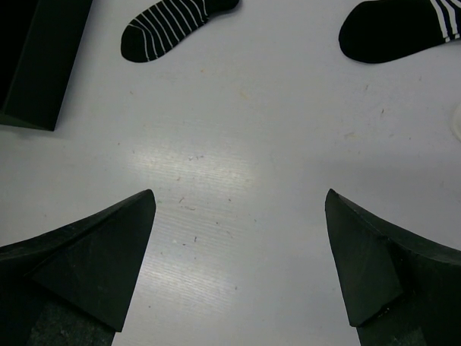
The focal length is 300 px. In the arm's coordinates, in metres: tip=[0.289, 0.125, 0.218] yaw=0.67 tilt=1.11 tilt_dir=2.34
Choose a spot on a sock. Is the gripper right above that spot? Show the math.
Sock: at (178, 15)
Spot straight below the gripper: (282, 217)
Offset right in the image ≈ -0.142 m
Offset up in the image ≈ 0.288 m
Image right, in the arm's axes = (cos(yaw), sin(yaw)) = (cos(0.67), sin(0.67)) = (0.784, 0.621)
Image up, in the arm's axes = (-sin(yaw), cos(yaw)) = (-0.621, 0.784)
Move = offset right · image right + offset up · image up = -0.142 · (0.784, 0.621) + 0.288 · (-0.621, 0.784) = (-0.290, 0.138) m
Goal = tip + move = (0.289, 0.125) + (-0.290, 0.138) = (-0.001, 0.263) m
Length of the move = √((-0.290)² + 0.138²) = 0.321 m
Lined up (within 0.02 m)? 0.321 ≥ 0.02, so no
